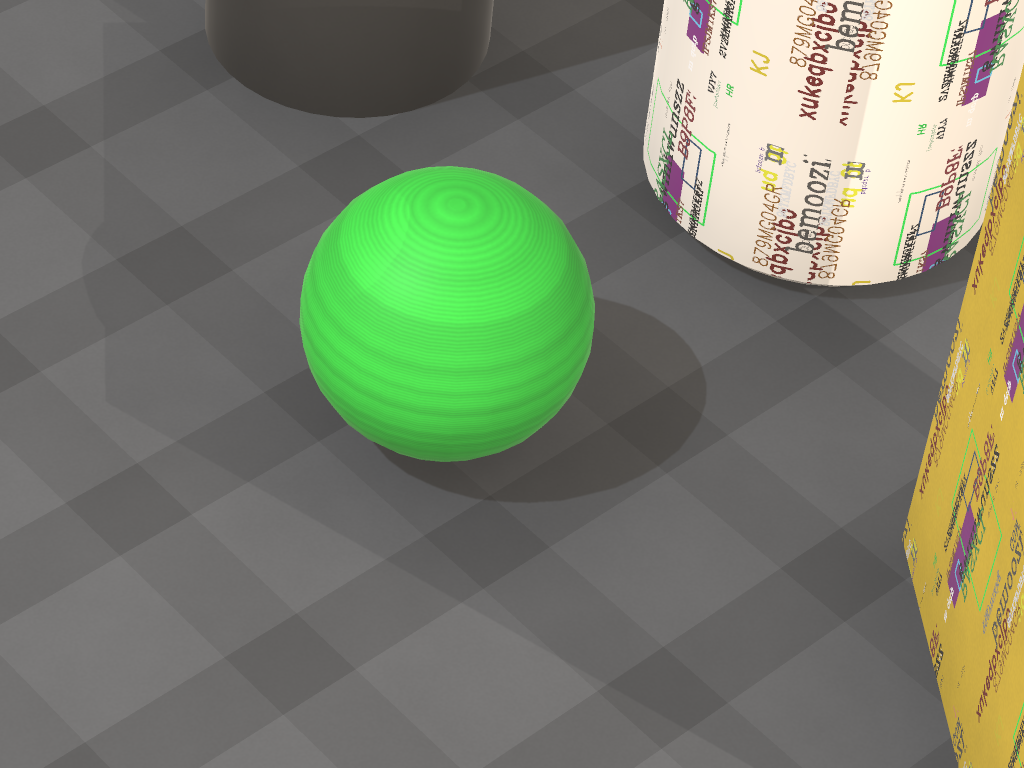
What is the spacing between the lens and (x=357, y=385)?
67.4cm

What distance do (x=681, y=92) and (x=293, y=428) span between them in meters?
0.126

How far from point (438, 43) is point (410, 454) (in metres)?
0.141

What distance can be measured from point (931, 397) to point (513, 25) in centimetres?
16.6

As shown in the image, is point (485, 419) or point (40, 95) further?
point (40, 95)

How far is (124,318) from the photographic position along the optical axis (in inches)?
28.92

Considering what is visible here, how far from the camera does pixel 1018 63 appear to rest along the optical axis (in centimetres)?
73.3

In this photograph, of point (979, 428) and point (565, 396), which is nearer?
point (979, 428)

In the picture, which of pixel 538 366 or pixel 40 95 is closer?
pixel 538 366

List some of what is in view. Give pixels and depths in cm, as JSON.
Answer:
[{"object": "ball", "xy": [447, 314], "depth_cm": 66.3}]

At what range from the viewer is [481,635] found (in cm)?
67.4

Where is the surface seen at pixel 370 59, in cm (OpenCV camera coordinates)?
(-3.6, -8.2, 78.0)

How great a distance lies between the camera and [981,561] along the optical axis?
638 mm

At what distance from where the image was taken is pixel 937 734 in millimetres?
665

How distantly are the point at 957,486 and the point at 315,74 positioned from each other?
0.218 meters

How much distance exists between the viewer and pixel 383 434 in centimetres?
68.2

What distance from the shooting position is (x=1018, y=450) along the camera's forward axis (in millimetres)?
611

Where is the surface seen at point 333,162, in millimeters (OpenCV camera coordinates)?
(-45, -56, 780)
